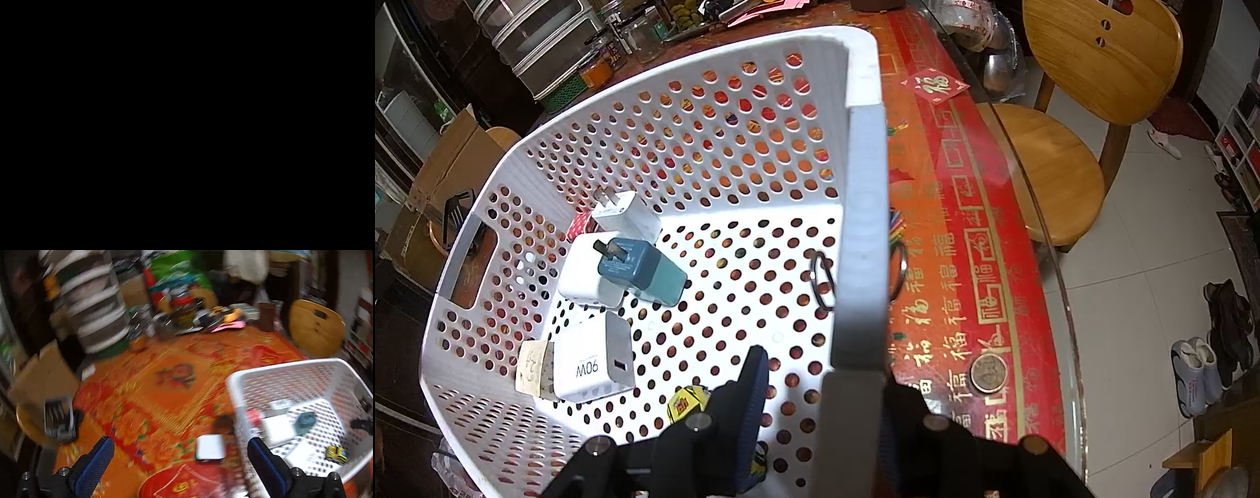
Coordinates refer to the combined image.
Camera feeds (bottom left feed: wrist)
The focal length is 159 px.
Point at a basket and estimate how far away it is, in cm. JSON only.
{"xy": [283, 368], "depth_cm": 23.4}
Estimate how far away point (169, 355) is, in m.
0.553
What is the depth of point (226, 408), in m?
0.355
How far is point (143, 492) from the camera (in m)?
0.251
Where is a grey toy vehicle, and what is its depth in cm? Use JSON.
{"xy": [58, 418], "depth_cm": 34.3}
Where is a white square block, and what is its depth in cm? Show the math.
Pixel: (210, 447)
Edge pixels: (195, 448), (225, 447)
Span in pixels = √((225 − 195)² + (448 − 447)²) = 30 px
Actual span ≈ 5.2 cm
Distance from the camera = focal length × actual span / span in pixels = 159 × 5.2 / 30 = 27.6 cm
